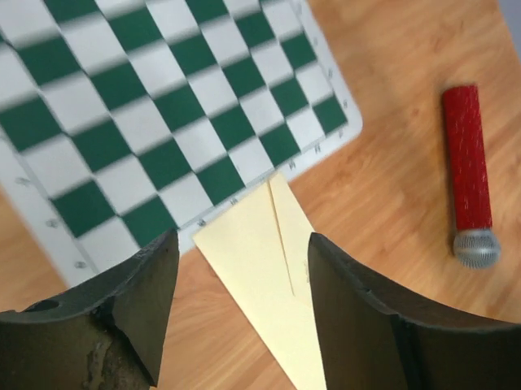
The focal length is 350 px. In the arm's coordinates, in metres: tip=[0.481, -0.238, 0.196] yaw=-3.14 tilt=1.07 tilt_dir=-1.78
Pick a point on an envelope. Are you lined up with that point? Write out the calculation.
Envelope: pixel (251, 243)
Going straight down, the gripper lands at: (173, 243)
Gap right in the image ~ 0.074 m
Gap up in the image ~ 0.002 m
Image right, in the arm's axes = (cos(yaw), sin(yaw)) = (cos(-3.14), sin(-3.14)) = (-1.000, -0.002)
Image up, in the arm's axes = (-sin(yaw), cos(yaw)) = (0.002, -1.000)
Move = gap right * image right + gap up * image up = 0.074 * (-1.000, -0.002) + 0.002 * (0.002, -1.000) = (-0.074, -0.002) m
Target = tip + move = (0.481, -0.238) + (-0.074, -0.002) = (0.407, -0.240) m
Distance to move = sqrt((-0.074)**2 + (-0.002)**2) = 0.074 m
Lined up (within 0.02 m)? 0.074 >= 0.02, so no
